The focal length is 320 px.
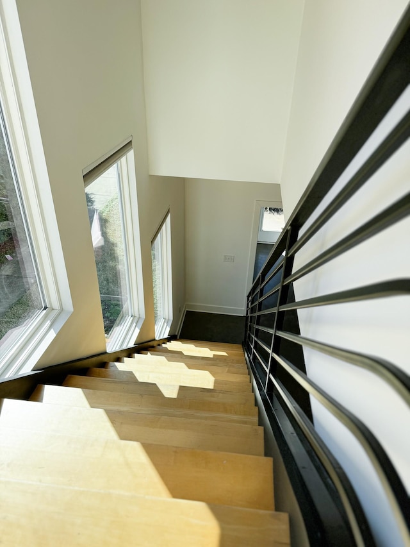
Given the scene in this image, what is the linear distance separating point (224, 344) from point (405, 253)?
4.06 m

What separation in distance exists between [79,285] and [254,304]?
4.37 feet

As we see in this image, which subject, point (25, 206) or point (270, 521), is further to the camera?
point (25, 206)

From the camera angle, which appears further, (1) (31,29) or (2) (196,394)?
(2) (196,394)

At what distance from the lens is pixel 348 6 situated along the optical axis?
1.37m

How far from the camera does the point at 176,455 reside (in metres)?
0.98

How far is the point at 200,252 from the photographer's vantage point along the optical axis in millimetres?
5617

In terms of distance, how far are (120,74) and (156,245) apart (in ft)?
6.87

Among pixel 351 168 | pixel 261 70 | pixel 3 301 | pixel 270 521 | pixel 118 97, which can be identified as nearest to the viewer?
pixel 270 521

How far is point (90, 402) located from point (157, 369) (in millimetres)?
786

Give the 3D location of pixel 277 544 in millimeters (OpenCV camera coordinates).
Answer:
(153, 573, 680)

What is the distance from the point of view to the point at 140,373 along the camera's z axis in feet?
7.20

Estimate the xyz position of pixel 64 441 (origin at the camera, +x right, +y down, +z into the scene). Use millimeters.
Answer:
(-475, 567, 1083)

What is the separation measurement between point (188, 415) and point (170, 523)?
0.69m

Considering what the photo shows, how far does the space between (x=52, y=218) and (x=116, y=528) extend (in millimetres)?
1263

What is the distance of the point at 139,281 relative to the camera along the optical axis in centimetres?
308

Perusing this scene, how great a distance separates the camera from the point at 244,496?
87 cm

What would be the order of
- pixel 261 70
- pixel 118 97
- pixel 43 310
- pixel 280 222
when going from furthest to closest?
pixel 280 222 → pixel 261 70 → pixel 118 97 → pixel 43 310

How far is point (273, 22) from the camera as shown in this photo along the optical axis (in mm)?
2580

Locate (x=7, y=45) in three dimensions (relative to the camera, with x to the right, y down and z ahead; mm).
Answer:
(-733, -843, 1188)

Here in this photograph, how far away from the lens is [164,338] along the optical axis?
441 centimetres

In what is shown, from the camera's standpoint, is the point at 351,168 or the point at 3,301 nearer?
the point at 351,168

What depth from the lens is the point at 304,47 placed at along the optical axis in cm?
234
